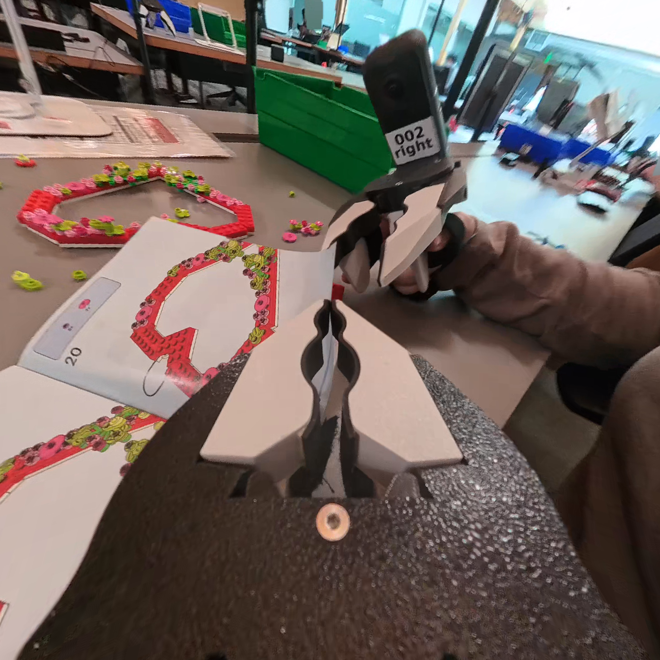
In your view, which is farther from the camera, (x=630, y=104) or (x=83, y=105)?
(x=630, y=104)

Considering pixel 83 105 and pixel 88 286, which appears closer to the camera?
pixel 88 286

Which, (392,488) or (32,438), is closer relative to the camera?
(392,488)

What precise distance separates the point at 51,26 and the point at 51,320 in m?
2.188

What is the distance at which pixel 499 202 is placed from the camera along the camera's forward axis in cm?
69.9

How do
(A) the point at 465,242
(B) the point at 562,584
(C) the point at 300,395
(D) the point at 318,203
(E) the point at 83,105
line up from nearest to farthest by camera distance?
(B) the point at 562,584 < (C) the point at 300,395 < (A) the point at 465,242 < (D) the point at 318,203 < (E) the point at 83,105

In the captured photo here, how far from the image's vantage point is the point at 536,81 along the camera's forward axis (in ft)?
12.889

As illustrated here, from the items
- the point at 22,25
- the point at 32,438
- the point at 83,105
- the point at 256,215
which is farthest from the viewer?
the point at 22,25

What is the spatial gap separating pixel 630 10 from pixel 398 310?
6708mm

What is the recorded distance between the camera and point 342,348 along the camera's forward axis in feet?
0.339

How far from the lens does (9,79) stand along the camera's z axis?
3.570ft

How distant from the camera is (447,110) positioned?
1.266 metres

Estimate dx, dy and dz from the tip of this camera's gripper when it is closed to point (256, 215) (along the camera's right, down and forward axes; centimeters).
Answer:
(-8.8, -12.3, 18.1)

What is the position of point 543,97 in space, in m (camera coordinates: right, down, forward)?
(1.509, -1.639, 1.952)

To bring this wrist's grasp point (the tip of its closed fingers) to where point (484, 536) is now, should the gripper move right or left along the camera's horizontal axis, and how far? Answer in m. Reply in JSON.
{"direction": "right", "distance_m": 0.027}

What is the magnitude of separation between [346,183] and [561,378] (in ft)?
1.284

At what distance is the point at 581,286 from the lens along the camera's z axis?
9.52 inches

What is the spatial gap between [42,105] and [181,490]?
0.621m

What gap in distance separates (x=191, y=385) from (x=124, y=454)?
0.043 metres

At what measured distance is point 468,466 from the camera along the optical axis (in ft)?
0.205

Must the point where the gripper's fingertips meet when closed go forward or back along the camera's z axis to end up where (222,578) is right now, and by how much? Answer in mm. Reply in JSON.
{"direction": "back", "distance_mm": 109}

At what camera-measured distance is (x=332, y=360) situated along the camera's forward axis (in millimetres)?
199

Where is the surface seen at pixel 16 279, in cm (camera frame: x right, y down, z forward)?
(-21.3, -3.4, 18.8)

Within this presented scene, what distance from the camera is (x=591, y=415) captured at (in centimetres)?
26.6

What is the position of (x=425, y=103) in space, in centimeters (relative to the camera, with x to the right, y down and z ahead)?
(7.1, -16.7, 20.4)

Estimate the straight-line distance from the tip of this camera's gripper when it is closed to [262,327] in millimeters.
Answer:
49

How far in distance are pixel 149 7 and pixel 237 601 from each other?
2076 millimetres
